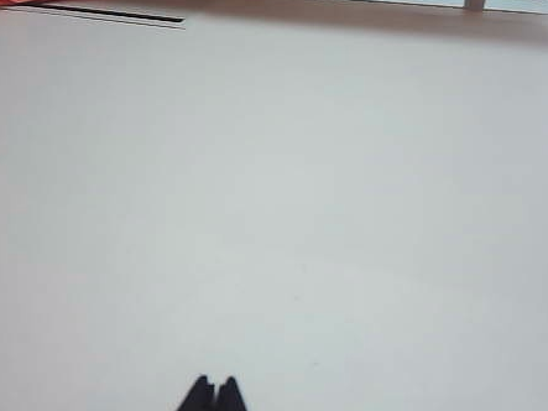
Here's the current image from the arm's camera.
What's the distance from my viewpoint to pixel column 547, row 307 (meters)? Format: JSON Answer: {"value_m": 0.286}
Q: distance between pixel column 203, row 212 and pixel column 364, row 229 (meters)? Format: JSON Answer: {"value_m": 0.100}
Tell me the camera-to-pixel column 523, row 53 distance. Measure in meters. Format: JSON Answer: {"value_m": 0.553}
